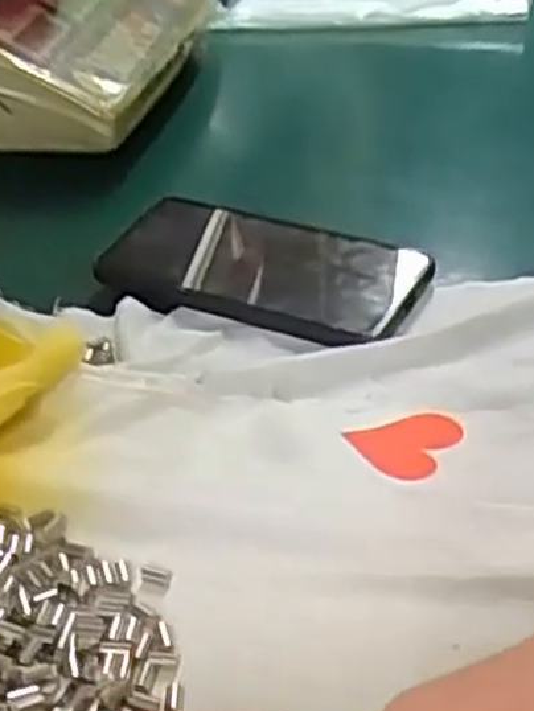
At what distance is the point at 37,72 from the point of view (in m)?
0.626

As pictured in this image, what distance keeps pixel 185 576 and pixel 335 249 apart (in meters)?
0.220

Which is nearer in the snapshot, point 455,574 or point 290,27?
point 455,574

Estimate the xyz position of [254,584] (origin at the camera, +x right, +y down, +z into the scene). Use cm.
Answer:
(-0.4, 8.3, 35.2)

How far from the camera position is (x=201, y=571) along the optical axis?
14.08 inches

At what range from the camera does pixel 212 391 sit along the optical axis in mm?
436

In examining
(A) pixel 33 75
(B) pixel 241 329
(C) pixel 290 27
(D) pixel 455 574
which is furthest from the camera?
(C) pixel 290 27

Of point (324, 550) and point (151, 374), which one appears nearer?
point (324, 550)

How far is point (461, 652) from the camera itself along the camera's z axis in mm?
322

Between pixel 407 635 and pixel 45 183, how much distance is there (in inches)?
16.89

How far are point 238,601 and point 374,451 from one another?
94 millimetres

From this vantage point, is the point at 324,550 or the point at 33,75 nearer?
the point at 324,550

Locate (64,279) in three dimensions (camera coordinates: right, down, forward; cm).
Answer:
(-14.1, -5.2, 69.6)

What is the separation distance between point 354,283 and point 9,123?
0.875ft

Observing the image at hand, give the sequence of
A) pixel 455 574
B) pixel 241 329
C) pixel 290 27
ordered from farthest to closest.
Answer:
pixel 290 27 → pixel 241 329 → pixel 455 574

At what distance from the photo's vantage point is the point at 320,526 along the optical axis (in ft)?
1.211

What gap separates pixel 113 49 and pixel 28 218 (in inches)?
4.79

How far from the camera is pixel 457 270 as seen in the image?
1.756 feet

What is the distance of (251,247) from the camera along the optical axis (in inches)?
20.60

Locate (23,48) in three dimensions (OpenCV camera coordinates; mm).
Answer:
(-150, -185, 633)

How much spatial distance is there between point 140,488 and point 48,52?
360mm

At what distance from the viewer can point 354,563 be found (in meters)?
0.352

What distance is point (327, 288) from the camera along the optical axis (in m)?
0.494
